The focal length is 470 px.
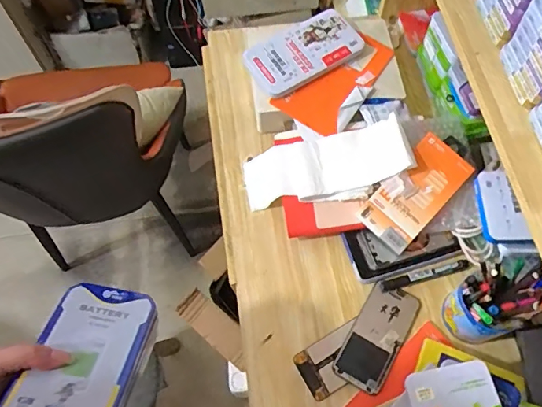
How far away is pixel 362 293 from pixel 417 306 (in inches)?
3.43

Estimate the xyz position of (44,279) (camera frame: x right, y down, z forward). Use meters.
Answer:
(-0.733, 0.245, 1.588)

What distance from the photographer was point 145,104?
1.217 meters

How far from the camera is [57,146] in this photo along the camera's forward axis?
761 millimetres

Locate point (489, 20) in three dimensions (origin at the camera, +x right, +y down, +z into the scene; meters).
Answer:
(0.316, -0.263, 0.661)

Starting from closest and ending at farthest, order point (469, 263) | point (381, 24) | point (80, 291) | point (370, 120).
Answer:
point (80, 291)
point (469, 263)
point (370, 120)
point (381, 24)

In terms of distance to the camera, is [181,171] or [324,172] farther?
[181,171]

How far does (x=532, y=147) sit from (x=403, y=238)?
0.235 meters

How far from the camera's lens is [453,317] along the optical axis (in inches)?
26.63

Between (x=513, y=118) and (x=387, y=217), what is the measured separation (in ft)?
0.761

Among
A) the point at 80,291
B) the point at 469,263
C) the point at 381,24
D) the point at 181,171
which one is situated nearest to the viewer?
the point at 80,291

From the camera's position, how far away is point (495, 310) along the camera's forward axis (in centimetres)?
60.5

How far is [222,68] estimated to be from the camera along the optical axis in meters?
1.016

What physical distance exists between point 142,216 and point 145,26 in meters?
0.915

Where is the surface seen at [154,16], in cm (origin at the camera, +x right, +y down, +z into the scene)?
(-49.2, -79.8, 203.8)

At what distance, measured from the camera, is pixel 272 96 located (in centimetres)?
82.6

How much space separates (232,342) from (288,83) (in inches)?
23.66

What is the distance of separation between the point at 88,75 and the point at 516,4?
4.090 feet

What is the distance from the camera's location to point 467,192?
0.740m

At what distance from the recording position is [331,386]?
2.246 ft

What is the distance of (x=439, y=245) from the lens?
0.747 meters

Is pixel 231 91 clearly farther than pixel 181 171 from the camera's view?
No

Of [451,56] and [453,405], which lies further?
[451,56]
